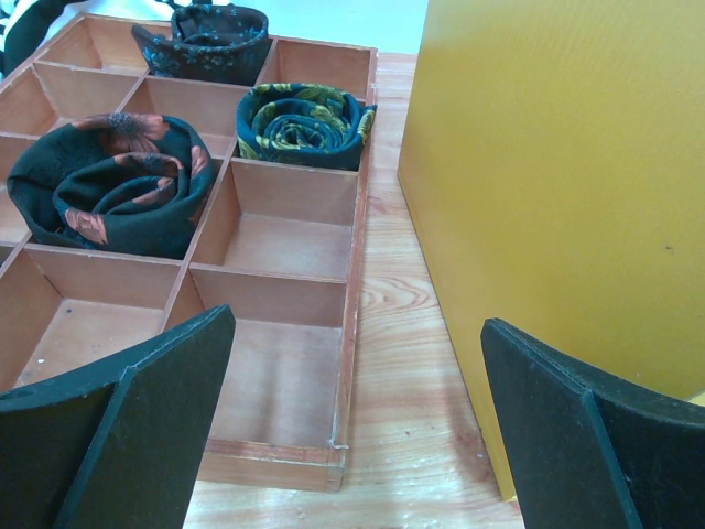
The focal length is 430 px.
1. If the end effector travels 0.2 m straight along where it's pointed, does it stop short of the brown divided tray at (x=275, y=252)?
no
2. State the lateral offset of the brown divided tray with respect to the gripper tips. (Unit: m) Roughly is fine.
Just about 0.06 m to the left.
